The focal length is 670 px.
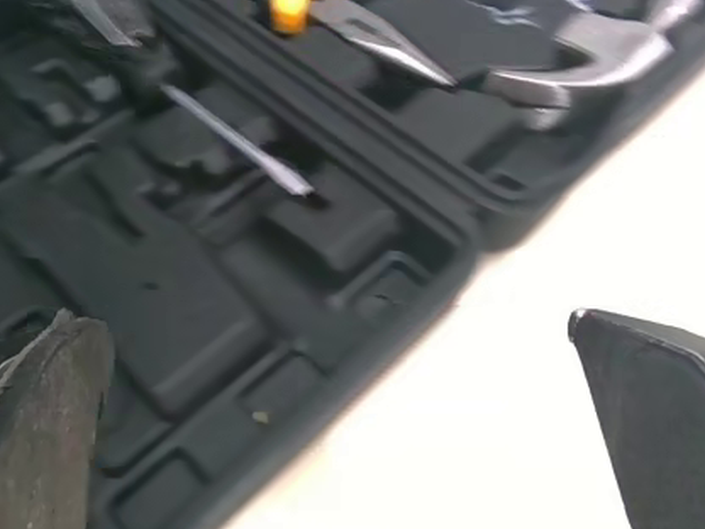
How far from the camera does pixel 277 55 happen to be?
0.825 ft

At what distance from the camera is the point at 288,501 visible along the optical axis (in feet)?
0.608

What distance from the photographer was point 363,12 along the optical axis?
0.882ft

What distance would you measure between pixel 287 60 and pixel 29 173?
102mm

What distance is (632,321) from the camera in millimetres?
92

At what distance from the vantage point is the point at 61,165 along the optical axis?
0.229m

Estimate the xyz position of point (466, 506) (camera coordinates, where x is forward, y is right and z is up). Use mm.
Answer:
(186, 31, -67)

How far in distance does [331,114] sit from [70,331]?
0.557 ft

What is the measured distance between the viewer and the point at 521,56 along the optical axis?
258 mm

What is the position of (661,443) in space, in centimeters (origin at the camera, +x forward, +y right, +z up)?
(7.9, 3.6, -2.1)

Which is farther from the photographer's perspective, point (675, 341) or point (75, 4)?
point (75, 4)

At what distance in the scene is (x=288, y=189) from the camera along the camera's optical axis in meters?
0.223

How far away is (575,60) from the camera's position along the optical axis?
0.262 m

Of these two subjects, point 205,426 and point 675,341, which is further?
point 205,426

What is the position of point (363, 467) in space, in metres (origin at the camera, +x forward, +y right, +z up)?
(0.192, 0.003, -0.059)

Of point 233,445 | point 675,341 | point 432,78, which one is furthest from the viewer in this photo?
point 432,78

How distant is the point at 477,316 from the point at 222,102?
0.119m

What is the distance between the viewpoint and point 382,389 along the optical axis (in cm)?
20.5

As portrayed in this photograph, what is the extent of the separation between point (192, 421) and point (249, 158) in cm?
9.4

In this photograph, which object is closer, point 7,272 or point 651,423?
point 651,423

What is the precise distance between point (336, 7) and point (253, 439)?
17.6 centimetres

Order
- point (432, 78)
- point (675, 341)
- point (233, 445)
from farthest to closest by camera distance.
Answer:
point (432, 78) > point (233, 445) > point (675, 341)

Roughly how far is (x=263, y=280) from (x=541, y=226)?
0.102 meters
